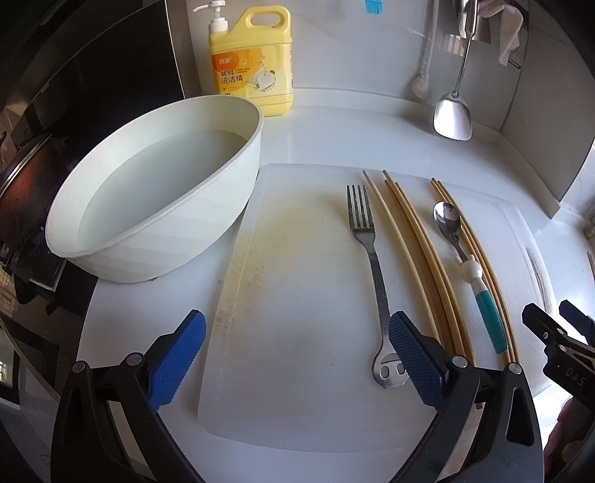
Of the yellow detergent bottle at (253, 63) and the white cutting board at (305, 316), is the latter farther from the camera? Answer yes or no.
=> no
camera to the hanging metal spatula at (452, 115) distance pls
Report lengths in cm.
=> around 30.7 centimeters
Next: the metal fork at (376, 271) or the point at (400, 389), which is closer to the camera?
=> the point at (400, 389)
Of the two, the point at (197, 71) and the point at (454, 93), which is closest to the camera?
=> the point at (454, 93)
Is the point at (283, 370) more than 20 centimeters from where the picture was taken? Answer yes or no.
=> no
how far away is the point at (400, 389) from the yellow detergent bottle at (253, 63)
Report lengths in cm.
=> around 44.6 centimeters
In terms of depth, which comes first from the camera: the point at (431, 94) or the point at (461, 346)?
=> the point at (461, 346)
